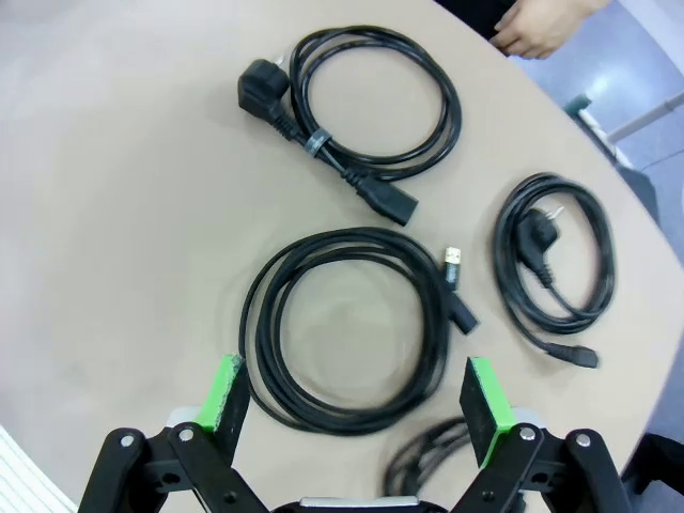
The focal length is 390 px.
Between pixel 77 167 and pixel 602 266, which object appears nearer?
pixel 77 167

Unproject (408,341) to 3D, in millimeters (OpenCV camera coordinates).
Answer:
(50, 57, 290)

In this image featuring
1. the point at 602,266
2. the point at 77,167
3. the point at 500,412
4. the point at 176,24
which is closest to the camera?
the point at 500,412

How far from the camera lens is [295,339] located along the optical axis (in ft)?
0.907

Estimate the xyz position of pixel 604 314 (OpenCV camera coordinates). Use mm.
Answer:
(265, 48, 329)

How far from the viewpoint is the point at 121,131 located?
27.1 centimetres

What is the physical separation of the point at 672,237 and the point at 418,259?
2059 millimetres

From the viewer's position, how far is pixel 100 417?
241mm

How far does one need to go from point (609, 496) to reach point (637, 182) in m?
1.311

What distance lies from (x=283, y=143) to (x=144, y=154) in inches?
4.48

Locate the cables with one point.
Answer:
(342, 332)

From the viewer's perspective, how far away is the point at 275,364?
0.257m

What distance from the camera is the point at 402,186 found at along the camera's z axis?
1.004 ft

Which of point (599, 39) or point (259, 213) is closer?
point (259, 213)

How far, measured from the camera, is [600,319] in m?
0.327

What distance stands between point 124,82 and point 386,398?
1.137 ft

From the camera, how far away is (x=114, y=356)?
0.821 ft

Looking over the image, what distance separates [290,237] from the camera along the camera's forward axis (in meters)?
0.285
